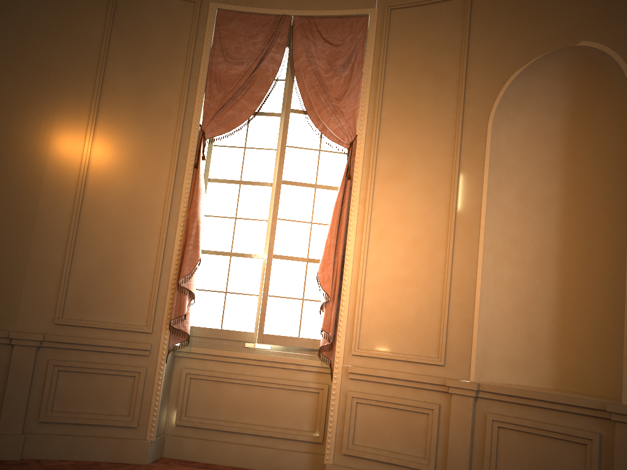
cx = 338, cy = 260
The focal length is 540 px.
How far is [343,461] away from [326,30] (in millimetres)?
3424

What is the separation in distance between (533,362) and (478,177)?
1.35 meters

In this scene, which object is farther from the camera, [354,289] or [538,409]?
[354,289]

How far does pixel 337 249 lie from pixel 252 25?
2.07 m

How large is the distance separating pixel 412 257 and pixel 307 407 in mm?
1457

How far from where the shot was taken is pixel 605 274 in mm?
3571

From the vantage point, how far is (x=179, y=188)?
4370 millimetres

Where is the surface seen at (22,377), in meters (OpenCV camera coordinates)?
(-2.27, 0.84, 3.90)

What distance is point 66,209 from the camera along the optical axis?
13.6 feet

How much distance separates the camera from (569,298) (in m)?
3.75

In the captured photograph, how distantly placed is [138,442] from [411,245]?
8.25ft

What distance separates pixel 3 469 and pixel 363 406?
2.44 metres

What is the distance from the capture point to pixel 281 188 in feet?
14.7

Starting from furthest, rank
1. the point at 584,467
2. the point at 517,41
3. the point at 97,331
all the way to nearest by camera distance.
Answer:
1. the point at 97,331
2. the point at 517,41
3. the point at 584,467

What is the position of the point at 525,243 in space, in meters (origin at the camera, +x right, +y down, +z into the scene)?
(1.34, -0.12, 3.90)

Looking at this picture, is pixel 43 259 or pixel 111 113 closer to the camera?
pixel 43 259

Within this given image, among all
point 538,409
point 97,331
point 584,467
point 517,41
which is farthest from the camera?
point 97,331

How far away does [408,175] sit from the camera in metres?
4.10

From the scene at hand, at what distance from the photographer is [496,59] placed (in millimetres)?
3912

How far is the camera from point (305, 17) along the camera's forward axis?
4.59 metres

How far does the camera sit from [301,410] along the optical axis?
4.30 metres

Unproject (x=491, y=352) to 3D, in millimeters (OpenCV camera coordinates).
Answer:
(1057, 635, 3740)

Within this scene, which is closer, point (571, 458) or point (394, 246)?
point (571, 458)
